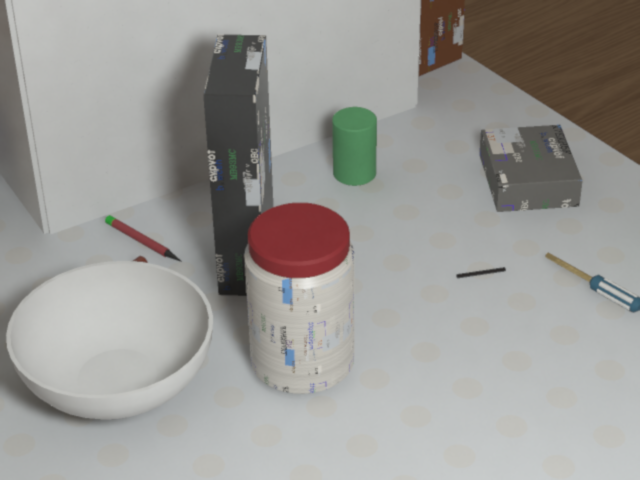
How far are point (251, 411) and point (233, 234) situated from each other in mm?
142

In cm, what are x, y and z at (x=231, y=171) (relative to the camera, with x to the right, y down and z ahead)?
(-6.5, -5.0, 107.4)

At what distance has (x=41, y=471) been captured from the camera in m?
1.007

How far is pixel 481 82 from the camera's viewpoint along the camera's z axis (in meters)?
1.389

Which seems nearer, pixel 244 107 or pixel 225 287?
pixel 244 107

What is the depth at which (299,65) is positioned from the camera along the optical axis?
4.123 feet

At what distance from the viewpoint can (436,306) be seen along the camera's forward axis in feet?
3.728

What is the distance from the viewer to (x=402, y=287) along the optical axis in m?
1.155

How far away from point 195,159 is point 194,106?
0.053m

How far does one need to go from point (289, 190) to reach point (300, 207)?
22.7 centimetres

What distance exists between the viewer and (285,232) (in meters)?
1.010

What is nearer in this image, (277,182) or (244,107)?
(244,107)

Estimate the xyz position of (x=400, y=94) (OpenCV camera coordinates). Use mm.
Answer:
(73, -133, 1338)

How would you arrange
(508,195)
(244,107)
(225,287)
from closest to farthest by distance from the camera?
(244,107) < (225,287) < (508,195)

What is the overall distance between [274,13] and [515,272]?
0.291 metres

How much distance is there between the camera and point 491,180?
4.079ft

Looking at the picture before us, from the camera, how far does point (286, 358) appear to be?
3.395 ft
